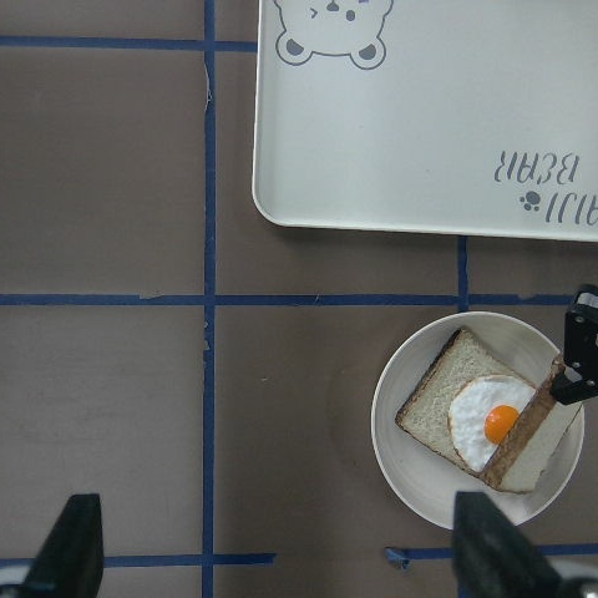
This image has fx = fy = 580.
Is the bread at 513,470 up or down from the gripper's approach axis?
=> down
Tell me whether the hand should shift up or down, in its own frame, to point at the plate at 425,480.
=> down
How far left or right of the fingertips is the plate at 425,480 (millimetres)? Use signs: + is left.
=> -167
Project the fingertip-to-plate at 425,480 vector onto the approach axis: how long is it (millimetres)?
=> 359
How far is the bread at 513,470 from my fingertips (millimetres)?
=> 427
